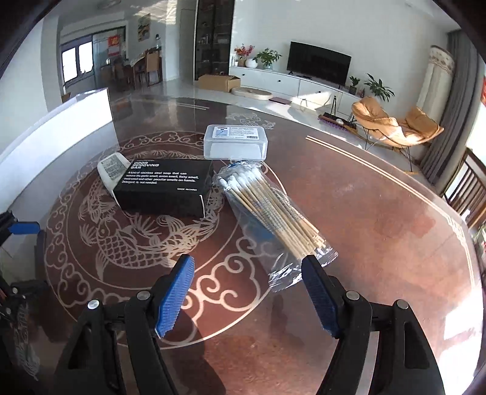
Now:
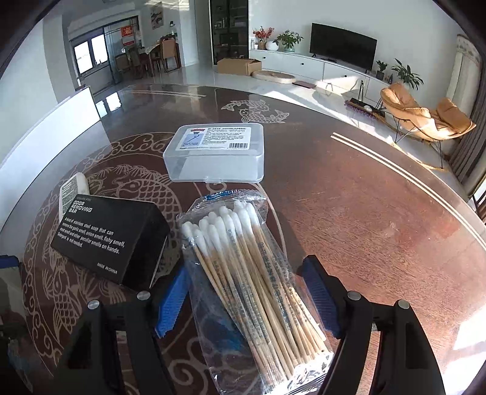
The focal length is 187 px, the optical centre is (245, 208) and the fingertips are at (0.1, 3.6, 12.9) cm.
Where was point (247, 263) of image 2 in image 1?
[263, 192]
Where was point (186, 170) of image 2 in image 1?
[218, 151]
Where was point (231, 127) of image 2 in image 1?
[244, 127]
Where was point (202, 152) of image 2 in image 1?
[230, 140]
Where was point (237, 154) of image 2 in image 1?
[251, 142]
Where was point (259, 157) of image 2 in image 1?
[265, 144]
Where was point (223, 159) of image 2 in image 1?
[243, 145]
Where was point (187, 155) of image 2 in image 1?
[220, 141]
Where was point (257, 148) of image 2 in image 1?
[263, 139]
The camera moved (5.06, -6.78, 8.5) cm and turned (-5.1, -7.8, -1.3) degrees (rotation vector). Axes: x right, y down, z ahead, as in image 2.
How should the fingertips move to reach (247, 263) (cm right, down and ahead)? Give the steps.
In image 1: (263, 192)
Lens distortion: small
Without the rotation = (263, 192) rotated by (5.1, 7.8, 1.3) degrees = (290, 175)
Parallax in y = 175 - 263 = -88 px
Pixels from centre = 175 - 208 = -33 px
Depth = (focal length * move down - pixels from centre * move ahead) / parallax = (187 * (-6.78) - (-33) * 8.5) / (-88) = (-1267.86 - (-280.5)) / (-88) = -987.36 / (-88) = 11.2 cm
Right of the camera = (x - centre x) * depth / focal length = (247 - 245) * 11.2 / 187 = 0.1 cm
Down from the camera = (y - centre y) * depth / focal length = (263 - 208) * 11.2 / 187 = 3.3 cm
From the fingertips = (right, down, depth) - fingertips = (0.1, 3.3, 11.2) - (0.1, 3.6, 12.9) = (0.0, -0.3, -1.7) cm
Is that point where the fingertips would close? yes
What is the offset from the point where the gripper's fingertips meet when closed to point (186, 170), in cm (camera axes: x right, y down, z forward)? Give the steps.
In image 1: (218, 151)
Lens distortion: small
Without the rotation = (218, 151) rotated by (5.1, 7.8, 1.3) degrees = (245, 133)
Parallax in x = 245 - 186 = 59 px
Pixels from centre = 245 - 245 = 0 px
Depth = (focal length * move right - pixels from centre * move ahead) / parallax = (187 * 5.06 - 0 * 8.5) / 59 = (946.22 - 0) / 59 = 946.22 / 59 = 16.0 cm
Right of the camera: about -5.4 cm
Down from the camera: about -3.4 cm
From the fingertips = (right, down, depth) - fingertips = (-5.4, -3.4, 16.0) - (0.1, 3.6, 12.9) = (-5.5, -7.0, 3.1) cm
Is that point where the fingertips would close? no
